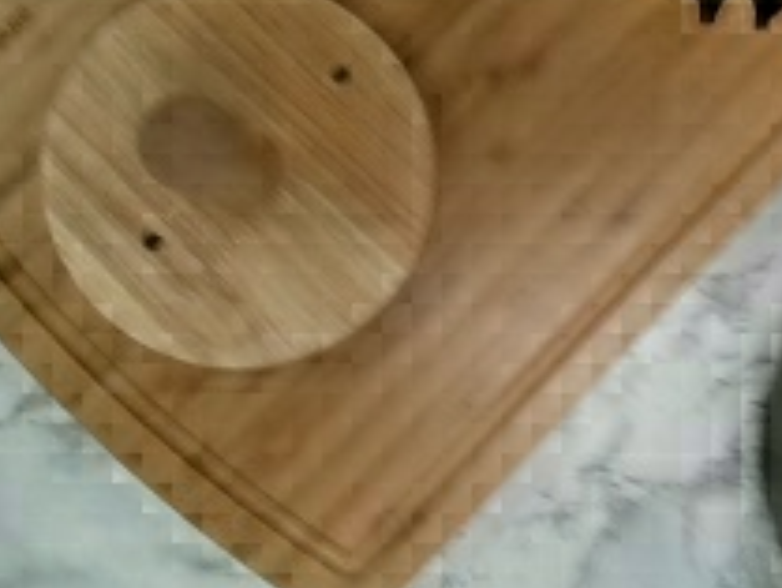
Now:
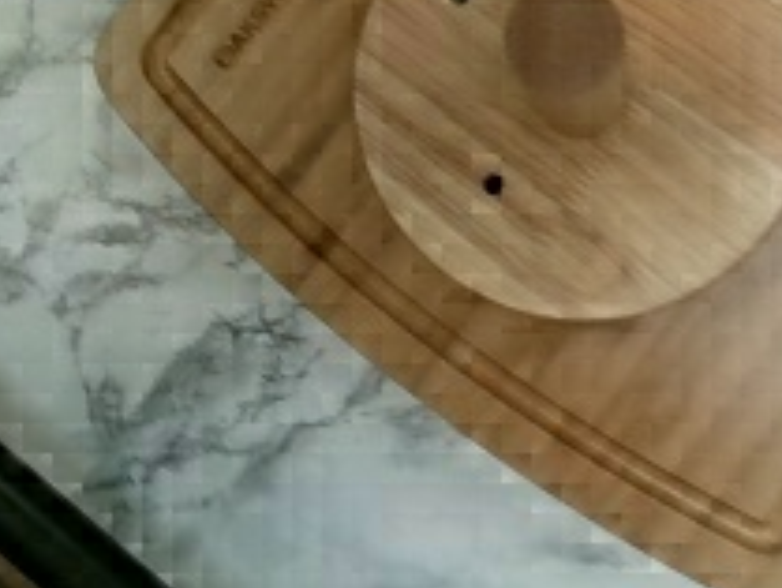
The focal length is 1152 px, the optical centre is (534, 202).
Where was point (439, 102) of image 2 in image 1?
[116, 167]
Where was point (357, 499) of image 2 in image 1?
[13, 493]
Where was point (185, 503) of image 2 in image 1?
out of view
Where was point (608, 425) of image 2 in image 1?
[232, 457]
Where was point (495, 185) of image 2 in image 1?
[154, 242]
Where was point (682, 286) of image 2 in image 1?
[301, 349]
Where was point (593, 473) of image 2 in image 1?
[216, 497]
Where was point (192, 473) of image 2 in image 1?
out of view
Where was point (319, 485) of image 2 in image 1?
out of view
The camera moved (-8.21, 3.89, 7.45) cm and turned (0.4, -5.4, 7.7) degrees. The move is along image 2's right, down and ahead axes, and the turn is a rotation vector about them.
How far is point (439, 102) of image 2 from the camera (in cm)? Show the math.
In image 1: (116, 167)
Lens distortion: small
Without the rotation = (116, 167) rotated by (-0.4, 5.4, -7.7) degrees = (235, 223)
Parallax in x = 235 - 439 = -204 px
Pixels from centre = 235 - 534 = -299 px
Depth = (focal length × move right - pixels from centre × move ahead) / parallax = (1152 × (-8.21) - (-299) × 7.45) / (-204) = (-9457.92 - (-2227.55)) / (-204) = -7230.37 / (-204) = 35.4 cm
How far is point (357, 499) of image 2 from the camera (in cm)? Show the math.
In image 1: (13, 493)
Lens distortion: small
Without the rotation = (13, 493) rotated by (-0.4, 5.4, -7.7) degrees = (180, 549)
Parallax in x = 180 - 357 = -177 px
Pixels from centre = 180 - 534 = -354 px
Depth = (focal length × move right - pixels from centre × move ahead) / parallax = (1152 × (-8.21) - (-354) × 7.45) / (-177) = (-9457.92 - (-2637.3)) / (-177) = -6820.62 / (-177) = 38.5 cm
